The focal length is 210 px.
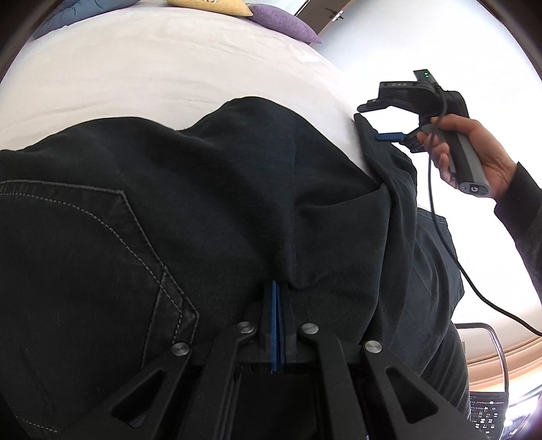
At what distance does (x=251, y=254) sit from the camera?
0.12 metres

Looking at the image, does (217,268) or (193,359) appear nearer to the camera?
(193,359)

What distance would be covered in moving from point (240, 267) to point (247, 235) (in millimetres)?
19

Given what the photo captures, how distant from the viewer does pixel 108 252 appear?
3.09 inches

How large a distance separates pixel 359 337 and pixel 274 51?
0.56 meters

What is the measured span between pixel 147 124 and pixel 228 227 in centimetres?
9.1

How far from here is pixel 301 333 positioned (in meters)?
0.07

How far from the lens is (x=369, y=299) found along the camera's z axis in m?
0.12

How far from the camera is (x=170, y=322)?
0.287ft

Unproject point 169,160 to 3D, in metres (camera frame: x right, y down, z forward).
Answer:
(-0.061, -0.042, 0.111)

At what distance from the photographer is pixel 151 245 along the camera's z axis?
93 mm

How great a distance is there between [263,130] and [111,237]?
122 mm

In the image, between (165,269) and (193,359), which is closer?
(193,359)

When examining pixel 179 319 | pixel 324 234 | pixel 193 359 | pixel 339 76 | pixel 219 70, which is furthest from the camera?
pixel 339 76

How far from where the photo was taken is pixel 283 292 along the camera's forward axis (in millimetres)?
101

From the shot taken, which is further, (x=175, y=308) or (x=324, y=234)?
(x=324, y=234)

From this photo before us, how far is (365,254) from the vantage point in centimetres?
12.9

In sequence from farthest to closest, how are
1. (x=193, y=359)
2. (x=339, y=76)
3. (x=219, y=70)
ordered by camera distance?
(x=339, y=76) → (x=219, y=70) → (x=193, y=359)

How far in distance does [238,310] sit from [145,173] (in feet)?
0.31

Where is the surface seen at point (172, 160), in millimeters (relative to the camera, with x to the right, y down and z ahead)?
(-60, -43, 112)

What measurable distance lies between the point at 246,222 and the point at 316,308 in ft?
0.21

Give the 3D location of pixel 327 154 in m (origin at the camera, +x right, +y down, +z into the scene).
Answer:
(0.054, -0.071, 0.181)

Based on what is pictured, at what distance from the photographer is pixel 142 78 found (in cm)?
14.1
